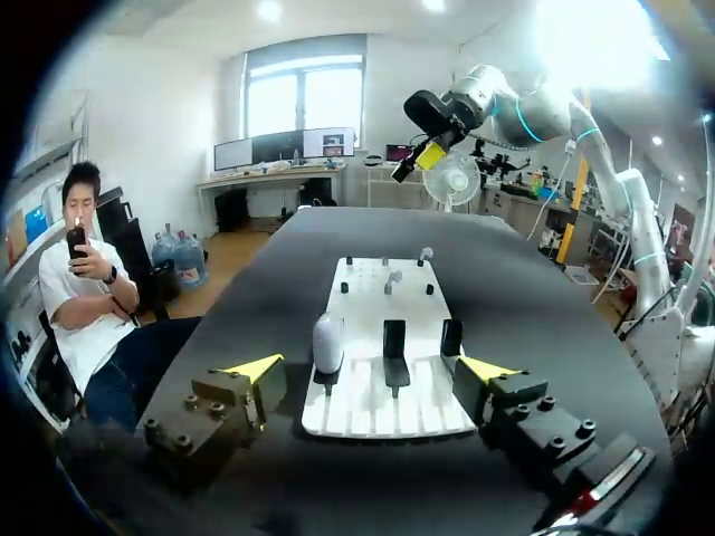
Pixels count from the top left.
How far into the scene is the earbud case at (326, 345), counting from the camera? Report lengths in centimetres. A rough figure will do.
18 centimetres

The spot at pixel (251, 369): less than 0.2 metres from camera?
yep

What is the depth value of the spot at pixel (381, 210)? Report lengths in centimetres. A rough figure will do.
71 centimetres

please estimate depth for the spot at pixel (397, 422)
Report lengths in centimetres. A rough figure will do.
16 centimetres

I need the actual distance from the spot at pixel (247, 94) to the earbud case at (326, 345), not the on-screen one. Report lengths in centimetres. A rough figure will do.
355 centimetres

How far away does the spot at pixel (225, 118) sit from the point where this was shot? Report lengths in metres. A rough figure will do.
2.24 metres

